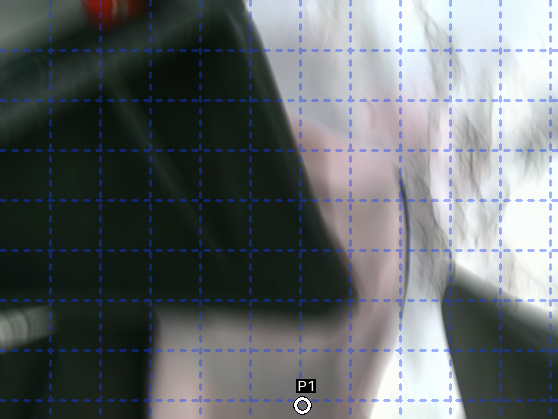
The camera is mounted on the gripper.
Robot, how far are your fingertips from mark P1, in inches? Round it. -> 2
